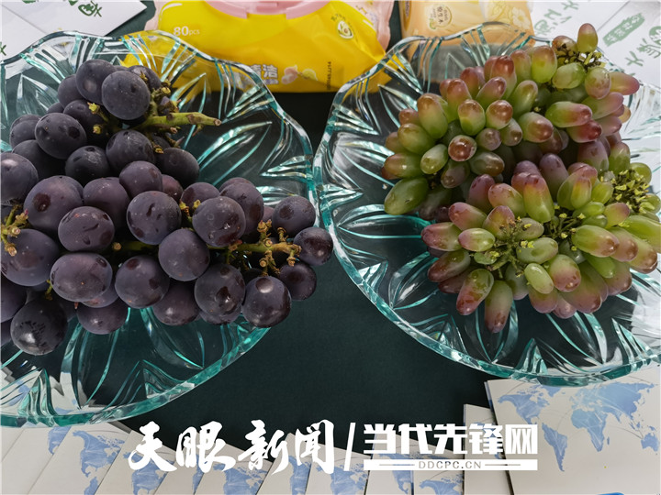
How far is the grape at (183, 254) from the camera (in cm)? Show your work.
Endpoints: (165, 237), (200, 276)
Actual size ~ 2.9 cm
Apparent size = sqrt((200 - 165)**2 + (276 - 237)**2) = 52 px
Focal length ~ 520 px
Depth = focal length * actual size / apparent size = 520 * 2.9 / 52 = 29.0 cm
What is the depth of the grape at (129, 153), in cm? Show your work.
Endpoints: (106, 157), (152, 144)
Actual size ~ 2.8 cm
Apparent size = sqrt((152 - 106)**2 + (157 - 144)**2) = 48 px
Depth = focal length * actual size / apparent size = 520 * 2.8 / 48 = 30.3 cm
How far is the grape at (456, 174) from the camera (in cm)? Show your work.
Endpoints: (441, 174), (469, 174)
Actual size ~ 1.8 cm
Apparent size = 469 - 441 = 28 px
Depth = focal length * actual size / apparent size = 520 * 1.8 / 28 = 33.4 cm
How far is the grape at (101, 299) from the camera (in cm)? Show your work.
Endpoints: (83, 304), (114, 284)
Actual size ~ 2.4 cm
Apparent size = sqrt((114 - 83)**2 + (304 - 284)**2) = 37 px
Depth = focal length * actual size / apparent size = 520 * 2.4 / 37 = 33.7 cm
